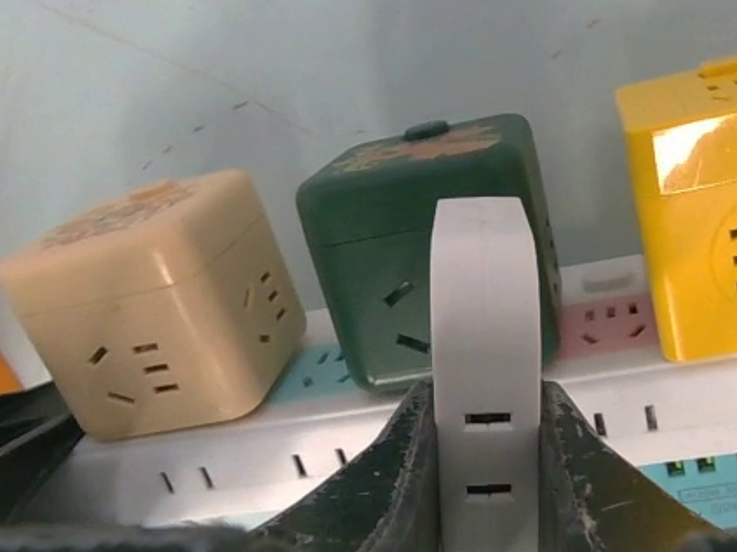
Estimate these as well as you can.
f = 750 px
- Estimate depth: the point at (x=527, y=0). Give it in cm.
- The camera is 24.8 centimeters from the point at (x=527, y=0).
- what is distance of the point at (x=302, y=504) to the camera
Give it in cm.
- Roughly 8.8 centimeters.
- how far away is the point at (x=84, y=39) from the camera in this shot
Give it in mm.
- Approximately 303 millimeters.
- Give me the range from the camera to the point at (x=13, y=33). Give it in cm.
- It's 31.3 centimeters away.
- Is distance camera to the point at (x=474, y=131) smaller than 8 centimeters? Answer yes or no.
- No
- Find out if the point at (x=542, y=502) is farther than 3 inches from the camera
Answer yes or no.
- Yes
